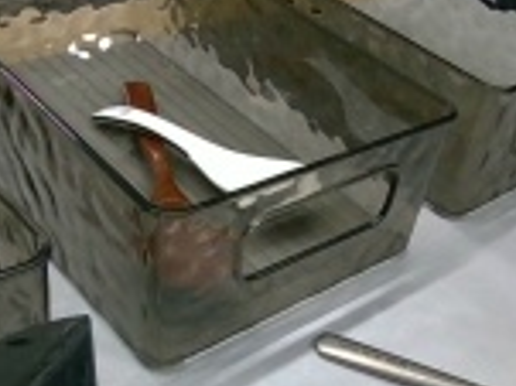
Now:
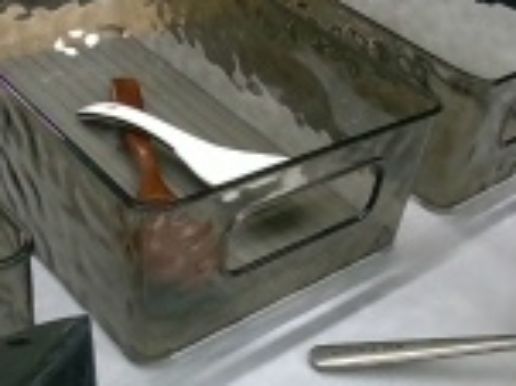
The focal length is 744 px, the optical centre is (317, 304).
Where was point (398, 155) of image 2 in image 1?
[412, 162]
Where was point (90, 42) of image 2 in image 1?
[103, 46]
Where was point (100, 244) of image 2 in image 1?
[116, 248]
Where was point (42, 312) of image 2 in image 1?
[56, 316]
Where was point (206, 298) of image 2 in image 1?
[220, 304]
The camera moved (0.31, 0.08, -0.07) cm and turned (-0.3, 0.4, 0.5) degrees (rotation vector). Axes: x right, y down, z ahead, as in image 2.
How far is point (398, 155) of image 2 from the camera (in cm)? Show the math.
In image 1: (412, 162)
Lens distortion: small
Corrected for the turn = (412, 162) rotated by (0.3, -0.4, -0.5) degrees = (406, 157)
Disparity in x = 406 − 398 = 8 px, too small to triangulate
Estimated depth ≈ 31.1 cm
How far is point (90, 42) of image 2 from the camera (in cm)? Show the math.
In image 1: (103, 46)
Lens distortion: small
Corrected for the turn = (103, 46) rotated by (0.3, -0.4, -0.5) degrees = (95, 43)
Disparity in x = 95 − 90 = 5 px, too small to triangulate
Estimated depth ≈ 45.8 cm
